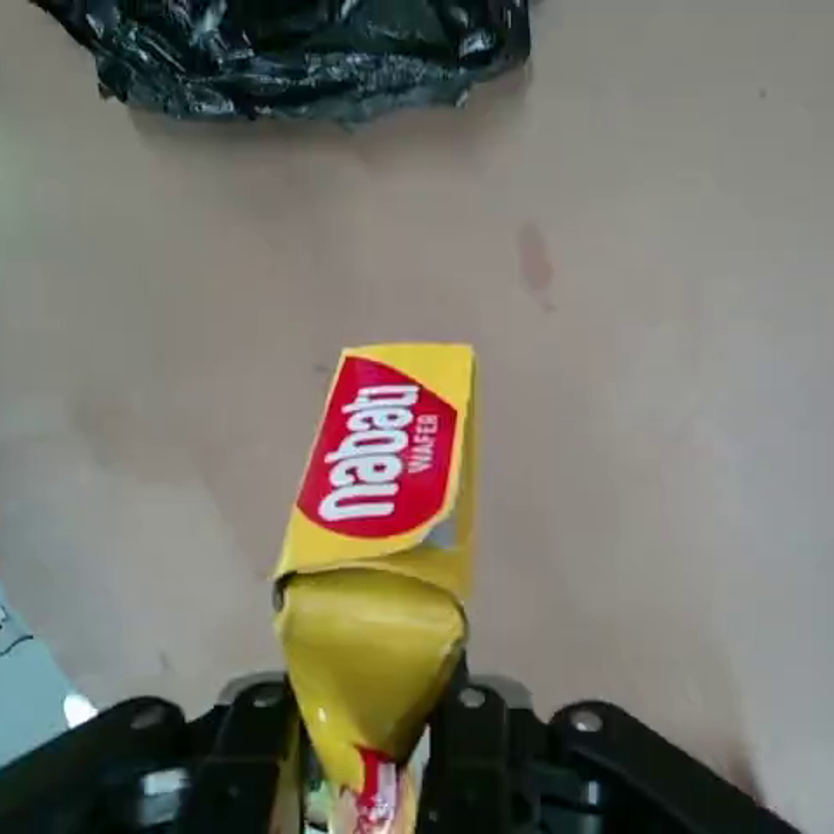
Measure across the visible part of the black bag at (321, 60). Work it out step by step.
Actual size ≈ 29.6 cm
Edges: (96, 60), (525, 60)
Size in the image = 525 - 96 = 429 px
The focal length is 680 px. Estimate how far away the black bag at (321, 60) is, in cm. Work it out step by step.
Distance from the camera = focal length * actual size / size in the image = 680 * 29.6 / 429 = 46.9 cm
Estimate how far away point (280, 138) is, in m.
0.533
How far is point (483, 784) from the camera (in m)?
0.081
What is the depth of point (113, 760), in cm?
9.5
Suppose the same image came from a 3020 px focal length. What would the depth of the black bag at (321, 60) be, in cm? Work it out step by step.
Distance from the camera = focal length * actual size / size in the image = 3020 * 29.6 / 429 = 208.4 cm
